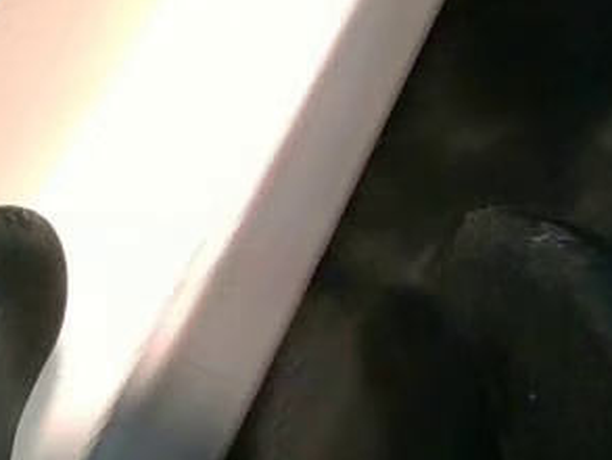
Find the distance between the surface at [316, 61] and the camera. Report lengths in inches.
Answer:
About 4.2 in.
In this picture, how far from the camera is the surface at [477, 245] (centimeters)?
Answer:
The depth is 10.1 cm.
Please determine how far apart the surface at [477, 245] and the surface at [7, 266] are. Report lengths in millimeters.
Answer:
About 53 mm apart.
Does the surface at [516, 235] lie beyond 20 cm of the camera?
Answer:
No.
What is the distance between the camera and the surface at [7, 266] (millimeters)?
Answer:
Depth: 81 mm.
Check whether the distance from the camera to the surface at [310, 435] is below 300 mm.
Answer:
Yes.
